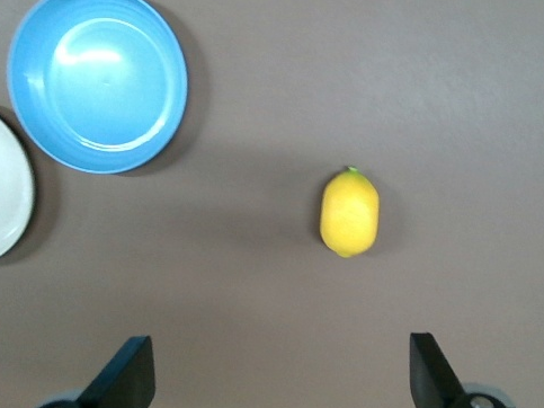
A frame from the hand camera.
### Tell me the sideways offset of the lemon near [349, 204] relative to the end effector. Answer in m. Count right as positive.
+0.051

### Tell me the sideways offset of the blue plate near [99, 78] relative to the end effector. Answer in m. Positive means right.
-0.220

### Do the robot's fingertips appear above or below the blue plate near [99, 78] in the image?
below

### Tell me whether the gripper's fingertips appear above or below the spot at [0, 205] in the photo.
below

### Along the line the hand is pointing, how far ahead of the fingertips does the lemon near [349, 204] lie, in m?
0.261

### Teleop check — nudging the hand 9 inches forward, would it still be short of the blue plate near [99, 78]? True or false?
true

